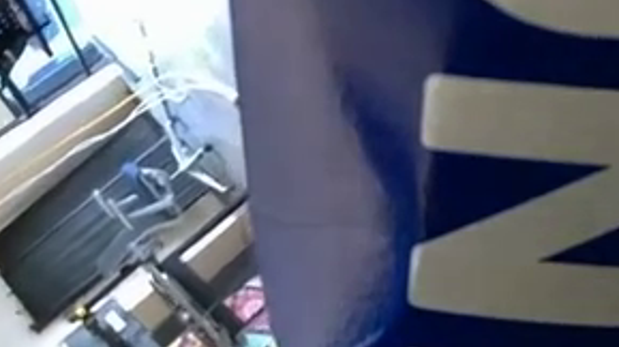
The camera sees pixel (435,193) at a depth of 5.5cm.
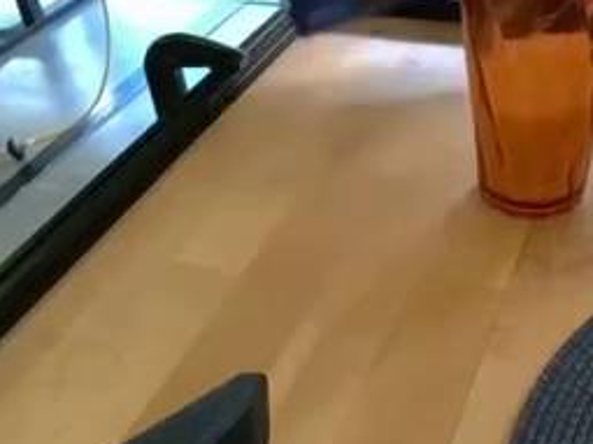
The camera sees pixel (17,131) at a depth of 241.3cm.
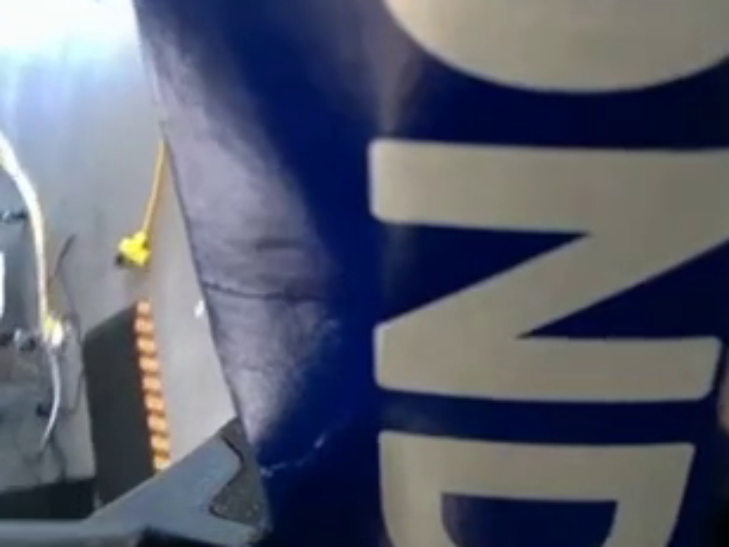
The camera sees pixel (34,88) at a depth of 328.6cm.
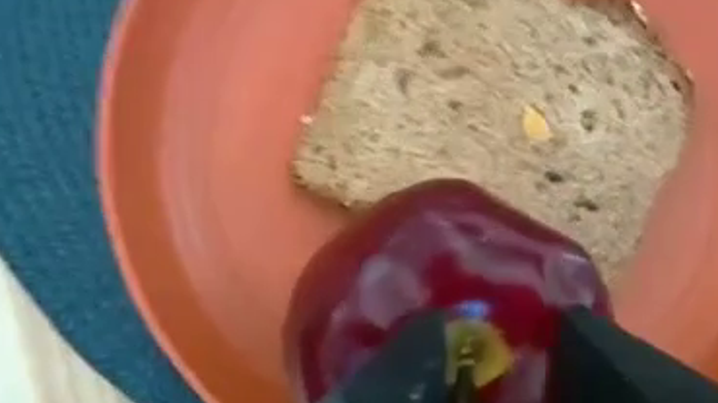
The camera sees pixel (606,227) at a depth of 17.5cm.
